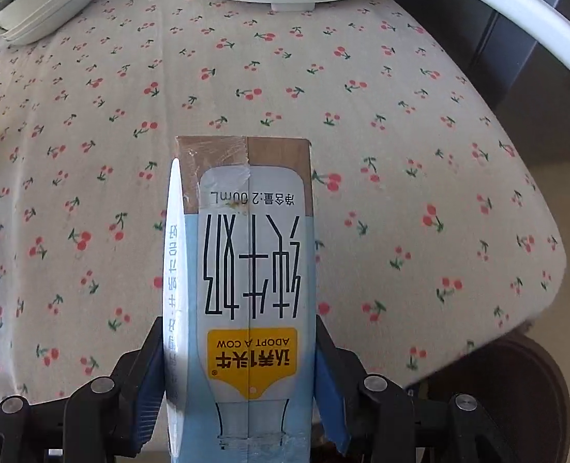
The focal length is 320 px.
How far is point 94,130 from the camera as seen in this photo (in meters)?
0.20

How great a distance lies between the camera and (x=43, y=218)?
0.17 meters

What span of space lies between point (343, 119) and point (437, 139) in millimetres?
67

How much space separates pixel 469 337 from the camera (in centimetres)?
14.6

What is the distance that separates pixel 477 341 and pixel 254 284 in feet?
0.44

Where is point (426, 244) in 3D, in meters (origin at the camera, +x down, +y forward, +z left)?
(0.007, 0.166, -0.080)

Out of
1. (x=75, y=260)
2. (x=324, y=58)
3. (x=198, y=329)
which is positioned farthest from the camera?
(x=324, y=58)

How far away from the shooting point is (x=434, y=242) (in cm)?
16.6

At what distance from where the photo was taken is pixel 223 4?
257 mm

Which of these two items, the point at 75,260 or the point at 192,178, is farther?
the point at 75,260

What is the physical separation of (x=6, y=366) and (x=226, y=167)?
0.20 metres

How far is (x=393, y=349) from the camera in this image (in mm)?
145

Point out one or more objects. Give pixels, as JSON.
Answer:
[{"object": "dark round stool", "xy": [495, 400]}]

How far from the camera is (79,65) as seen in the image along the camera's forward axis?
229 millimetres

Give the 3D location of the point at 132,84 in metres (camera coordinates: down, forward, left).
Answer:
(-0.119, 0.213, 0.117)

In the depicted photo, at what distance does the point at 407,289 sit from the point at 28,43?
491 mm

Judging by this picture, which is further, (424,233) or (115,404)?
(424,233)

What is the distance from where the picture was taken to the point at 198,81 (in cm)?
21.1
